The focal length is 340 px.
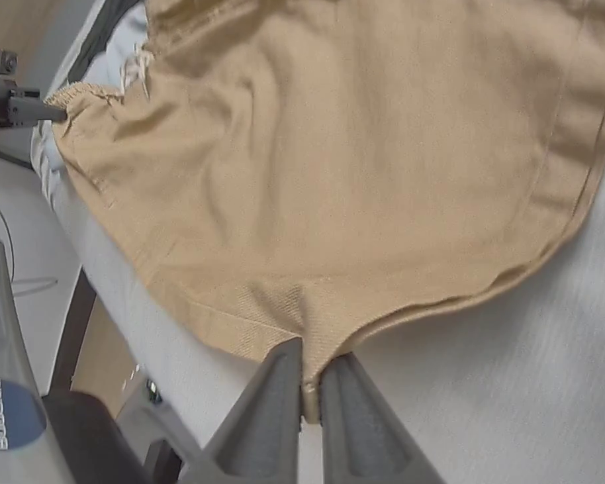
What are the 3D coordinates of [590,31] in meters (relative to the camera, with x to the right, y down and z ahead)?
(0.131, -0.086, 0.104)

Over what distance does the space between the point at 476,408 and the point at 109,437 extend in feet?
1.192

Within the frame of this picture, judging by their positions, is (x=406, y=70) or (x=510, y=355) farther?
(x=406, y=70)

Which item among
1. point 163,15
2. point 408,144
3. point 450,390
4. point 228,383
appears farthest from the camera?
point 163,15

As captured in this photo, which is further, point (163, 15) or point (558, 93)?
point (163, 15)

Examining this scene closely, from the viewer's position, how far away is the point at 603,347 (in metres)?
0.104

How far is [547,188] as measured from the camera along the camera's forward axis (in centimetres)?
12.0

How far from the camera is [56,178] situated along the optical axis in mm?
528

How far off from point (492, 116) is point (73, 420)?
0.443 m

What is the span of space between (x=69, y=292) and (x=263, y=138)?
4.081 ft

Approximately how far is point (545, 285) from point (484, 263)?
29 millimetres

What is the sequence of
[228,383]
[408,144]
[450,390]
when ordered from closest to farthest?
[450,390] < [408,144] < [228,383]

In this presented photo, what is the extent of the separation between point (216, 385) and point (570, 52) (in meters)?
0.269

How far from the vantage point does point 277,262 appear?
189mm

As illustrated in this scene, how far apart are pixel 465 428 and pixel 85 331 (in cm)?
143.0

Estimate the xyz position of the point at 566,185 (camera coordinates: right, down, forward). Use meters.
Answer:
(0.106, -0.018, 0.116)

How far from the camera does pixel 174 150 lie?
0.878 ft

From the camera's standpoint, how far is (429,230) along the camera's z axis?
0.144 m

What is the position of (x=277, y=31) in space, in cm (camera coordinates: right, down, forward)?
(-2.1, -16.2, 23.4)

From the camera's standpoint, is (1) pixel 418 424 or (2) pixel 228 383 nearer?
(1) pixel 418 424

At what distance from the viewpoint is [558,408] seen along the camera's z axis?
11.1 centimetres

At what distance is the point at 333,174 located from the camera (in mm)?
181

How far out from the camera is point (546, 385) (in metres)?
0.115
